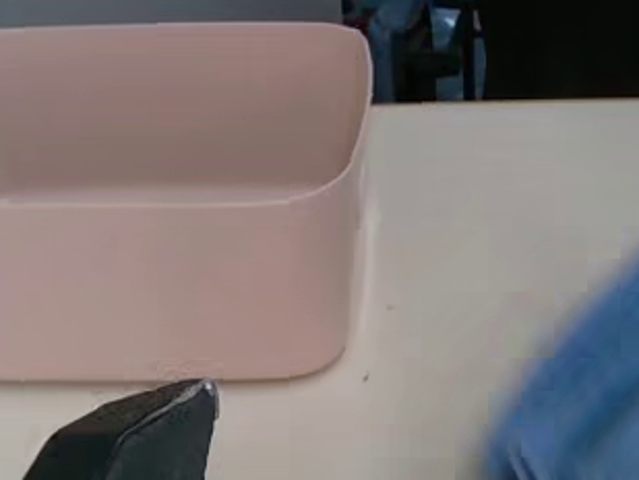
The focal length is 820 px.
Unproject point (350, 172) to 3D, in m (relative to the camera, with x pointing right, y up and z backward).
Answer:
(0.012, 0.025, -0.308)

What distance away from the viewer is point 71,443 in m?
0.08

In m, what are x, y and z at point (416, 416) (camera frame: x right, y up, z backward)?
(0.039, -0.071, -0.320)

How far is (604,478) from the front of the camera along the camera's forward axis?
0.14 metres

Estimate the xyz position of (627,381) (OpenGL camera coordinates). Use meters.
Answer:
(0.058, -0.027, -0.148)

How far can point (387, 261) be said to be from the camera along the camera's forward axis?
1.325 ft

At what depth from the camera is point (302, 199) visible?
290 mm

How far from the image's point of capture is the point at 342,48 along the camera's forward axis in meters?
0.40

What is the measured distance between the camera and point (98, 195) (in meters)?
0.48

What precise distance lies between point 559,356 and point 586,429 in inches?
0.65

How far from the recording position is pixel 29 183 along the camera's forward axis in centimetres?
48.3

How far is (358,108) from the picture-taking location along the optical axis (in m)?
0.39

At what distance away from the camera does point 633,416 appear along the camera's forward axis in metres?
0.14
